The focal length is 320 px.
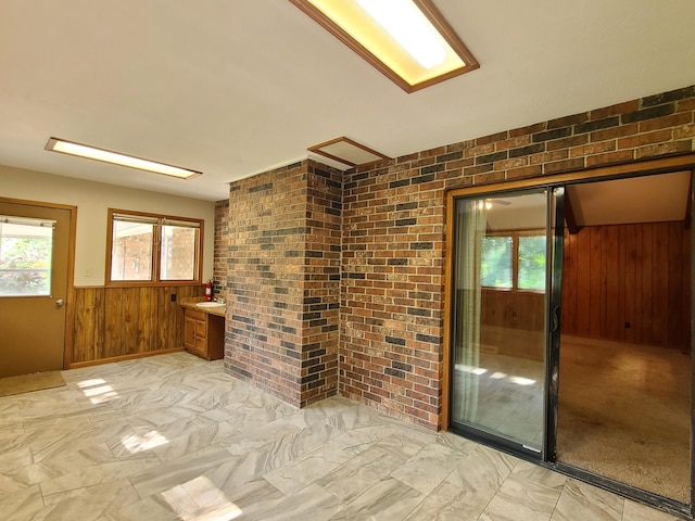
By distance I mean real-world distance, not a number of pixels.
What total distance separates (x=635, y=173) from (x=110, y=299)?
5.84 metres

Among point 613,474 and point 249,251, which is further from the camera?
point 249,251

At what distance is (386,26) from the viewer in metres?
1.51

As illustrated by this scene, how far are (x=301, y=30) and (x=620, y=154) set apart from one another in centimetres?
202

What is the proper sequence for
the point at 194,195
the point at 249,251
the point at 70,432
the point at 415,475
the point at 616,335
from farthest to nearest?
the point at 616,335 → the point at 194,195 → the point at 249,251 → the point at 70,432 → the point at 415,475

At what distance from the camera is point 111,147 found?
303 centimetres

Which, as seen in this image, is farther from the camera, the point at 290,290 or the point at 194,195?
the point at 194,195

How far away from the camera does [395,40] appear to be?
5.21 feet

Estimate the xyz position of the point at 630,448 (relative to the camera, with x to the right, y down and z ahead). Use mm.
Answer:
(2213, 1474, 2541)

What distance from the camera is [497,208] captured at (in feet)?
8.70

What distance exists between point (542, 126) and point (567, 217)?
4905mm

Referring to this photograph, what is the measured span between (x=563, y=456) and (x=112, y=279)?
557cm

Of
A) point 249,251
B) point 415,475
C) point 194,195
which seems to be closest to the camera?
point 415,475

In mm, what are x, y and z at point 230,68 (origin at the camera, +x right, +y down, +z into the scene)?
(-636, -1045, 1771)

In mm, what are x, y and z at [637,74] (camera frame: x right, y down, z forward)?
(1547, -992, 1730)

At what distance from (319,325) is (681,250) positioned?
23.4 ft

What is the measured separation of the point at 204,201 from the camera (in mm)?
5574

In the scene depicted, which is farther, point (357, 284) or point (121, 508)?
point (357, 284)

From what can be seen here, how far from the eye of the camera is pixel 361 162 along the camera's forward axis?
10.8 feet

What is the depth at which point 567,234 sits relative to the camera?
23.7 ft

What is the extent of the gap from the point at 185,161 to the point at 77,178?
205 centimetres

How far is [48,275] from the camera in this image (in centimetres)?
410

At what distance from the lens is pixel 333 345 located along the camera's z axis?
351 centimetres
